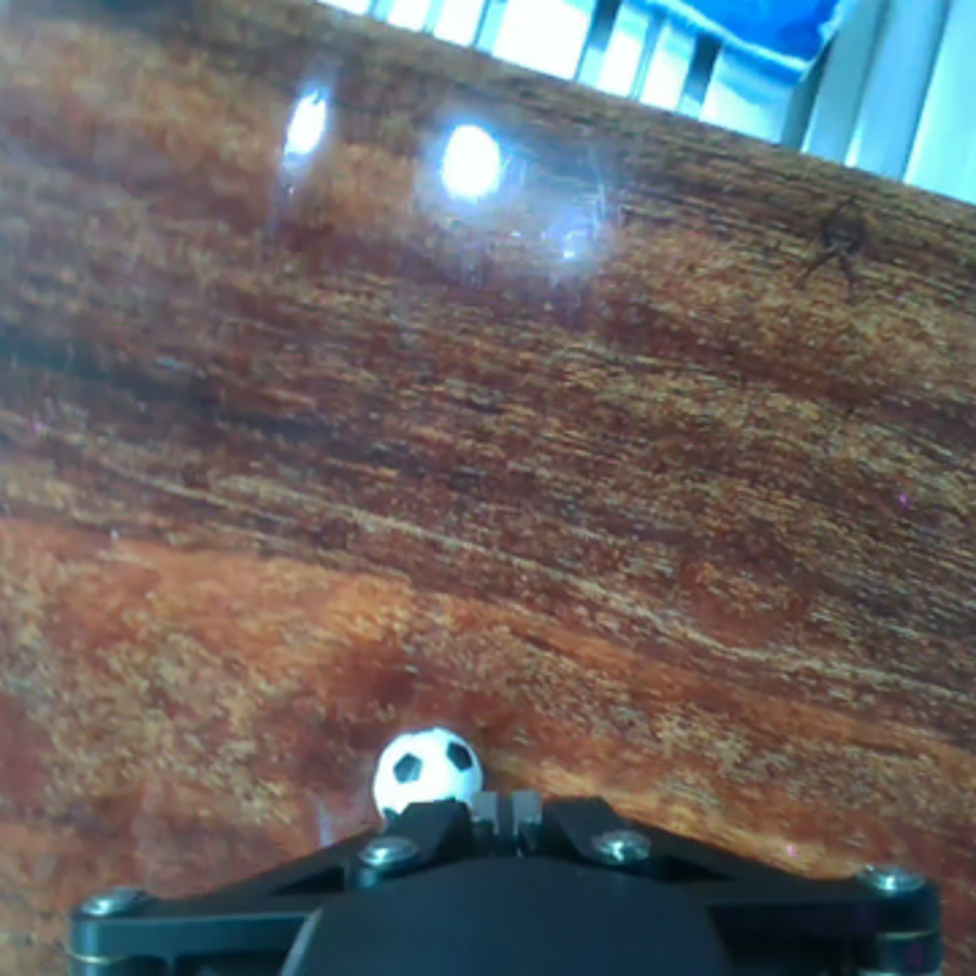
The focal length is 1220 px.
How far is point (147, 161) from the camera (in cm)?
42.2
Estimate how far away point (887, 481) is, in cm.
43.9
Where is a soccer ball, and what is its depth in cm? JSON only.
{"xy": [427, 768], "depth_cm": 39.1}
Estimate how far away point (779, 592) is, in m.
0.435
